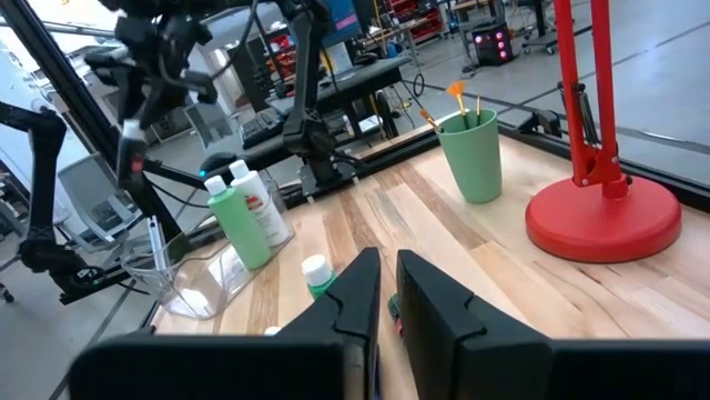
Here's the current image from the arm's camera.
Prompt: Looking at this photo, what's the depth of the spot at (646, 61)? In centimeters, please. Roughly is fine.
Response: about 305 centimeters

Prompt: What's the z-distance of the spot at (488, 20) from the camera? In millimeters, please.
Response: about 4518 millimeters

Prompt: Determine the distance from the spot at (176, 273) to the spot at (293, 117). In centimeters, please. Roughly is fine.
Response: about 39 centimeters

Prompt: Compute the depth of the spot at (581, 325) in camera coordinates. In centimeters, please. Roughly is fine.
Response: about 32 centimeters

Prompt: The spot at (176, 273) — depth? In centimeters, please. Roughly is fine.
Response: about 72 centimeters

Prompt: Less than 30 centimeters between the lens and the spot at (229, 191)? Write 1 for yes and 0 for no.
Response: 0

